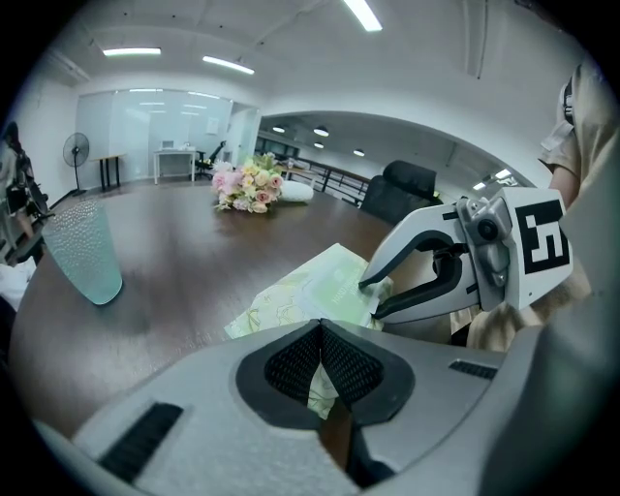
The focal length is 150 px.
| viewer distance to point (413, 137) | 307 cm |
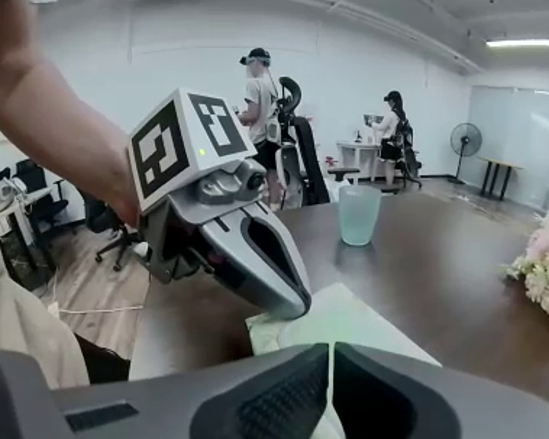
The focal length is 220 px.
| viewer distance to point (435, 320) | 20 cm |
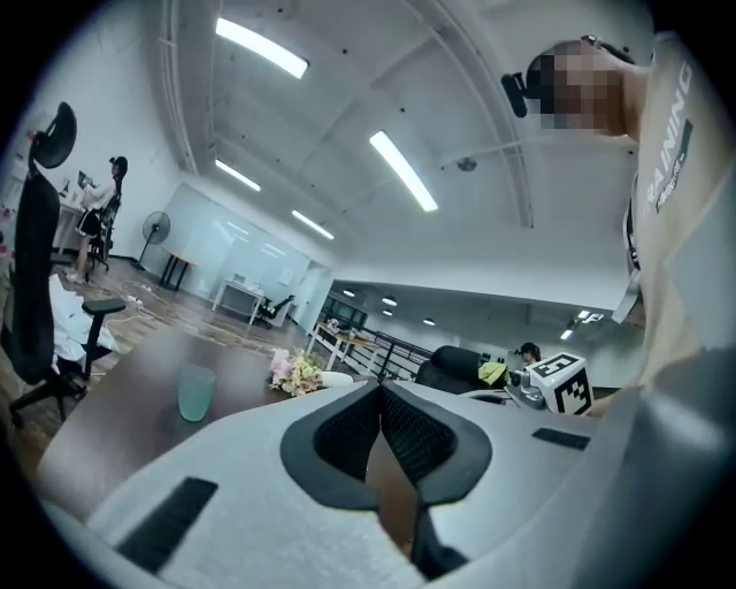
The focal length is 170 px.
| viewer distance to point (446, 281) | 297 cm |
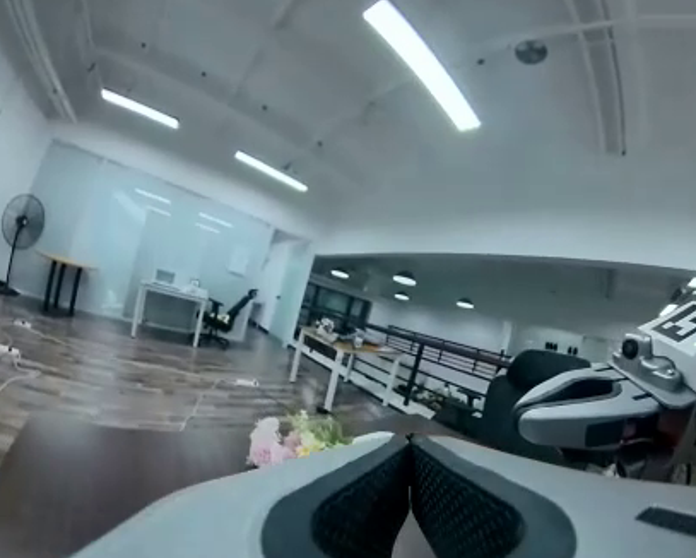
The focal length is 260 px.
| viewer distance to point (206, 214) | 455 cm |
